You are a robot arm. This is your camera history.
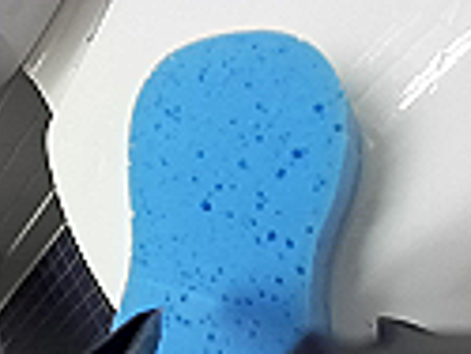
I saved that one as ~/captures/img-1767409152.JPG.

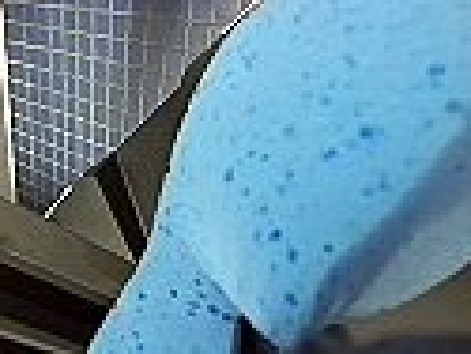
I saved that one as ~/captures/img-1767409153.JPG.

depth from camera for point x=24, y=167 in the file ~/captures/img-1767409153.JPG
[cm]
100.9

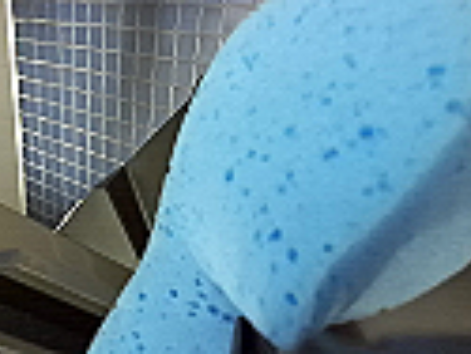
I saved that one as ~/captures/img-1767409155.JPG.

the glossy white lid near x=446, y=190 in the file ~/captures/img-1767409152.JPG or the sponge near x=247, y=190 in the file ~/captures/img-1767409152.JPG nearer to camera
sponge

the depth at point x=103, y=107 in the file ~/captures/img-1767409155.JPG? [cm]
78.7

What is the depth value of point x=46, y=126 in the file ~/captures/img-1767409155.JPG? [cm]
91.3

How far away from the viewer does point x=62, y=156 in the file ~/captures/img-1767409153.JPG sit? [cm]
90.2

